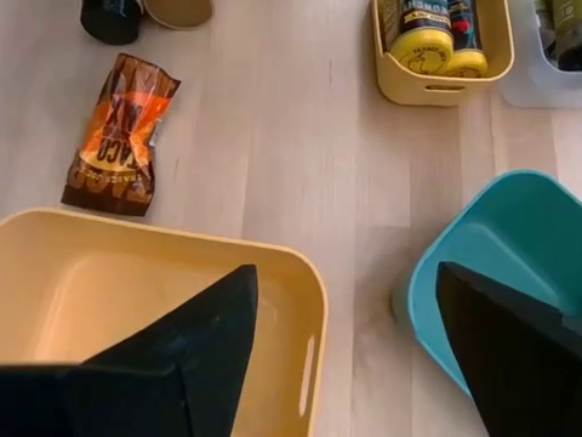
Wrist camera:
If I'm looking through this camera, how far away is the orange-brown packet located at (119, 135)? 31.2 centimeters
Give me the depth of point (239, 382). 8.9 centimeters
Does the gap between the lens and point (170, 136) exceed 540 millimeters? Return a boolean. false
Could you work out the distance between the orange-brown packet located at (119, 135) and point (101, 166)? 2.8 centimeters
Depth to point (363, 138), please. 34.9 centimeters
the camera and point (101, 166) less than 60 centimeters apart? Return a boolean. true
